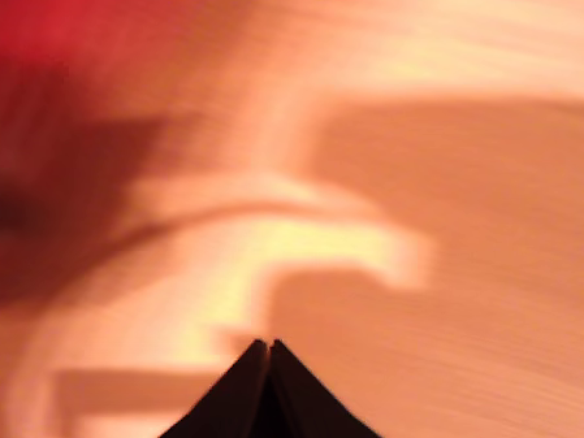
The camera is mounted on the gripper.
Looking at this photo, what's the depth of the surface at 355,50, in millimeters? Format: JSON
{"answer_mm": 183}
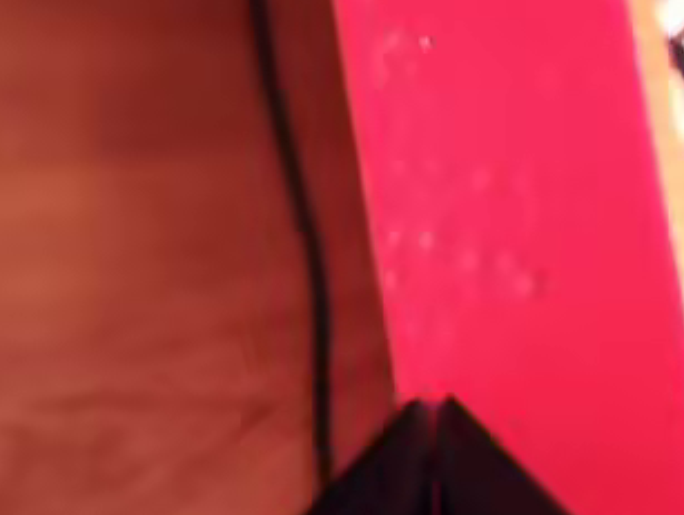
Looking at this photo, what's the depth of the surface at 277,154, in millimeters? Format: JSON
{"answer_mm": 334}
